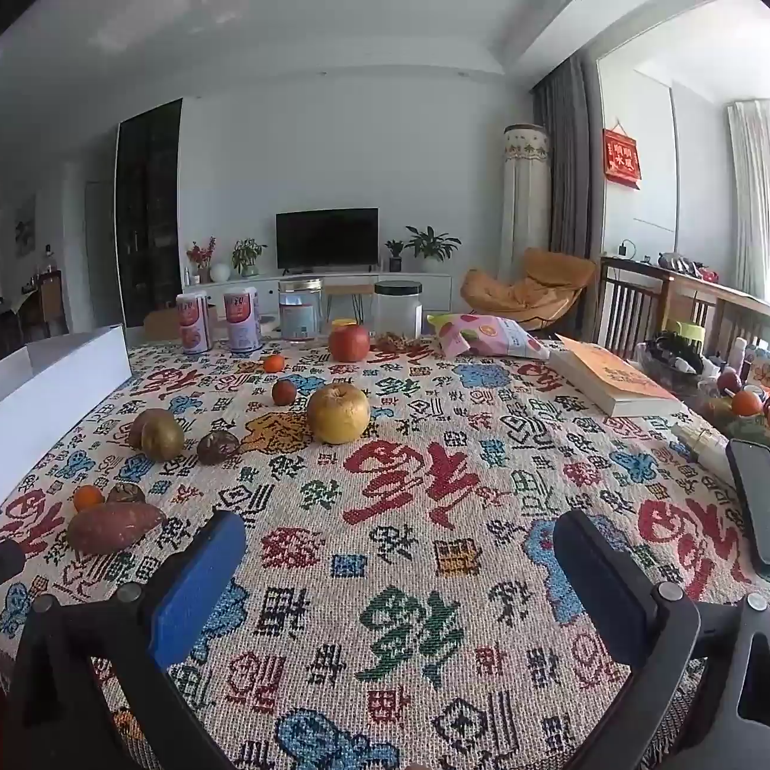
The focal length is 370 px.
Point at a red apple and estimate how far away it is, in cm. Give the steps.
Position in the image: (350, 340)
Edges: (329, 343), (369, 343)
Size in the image = 369 - 329 = 40 px
Actual size ≈ 6.7 cm
Depth = focal length * actual size / size in the image = 370 * 6.7 / 40 = 62.0 cm
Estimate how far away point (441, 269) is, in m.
2.938
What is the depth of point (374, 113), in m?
2.343
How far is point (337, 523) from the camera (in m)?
0.270
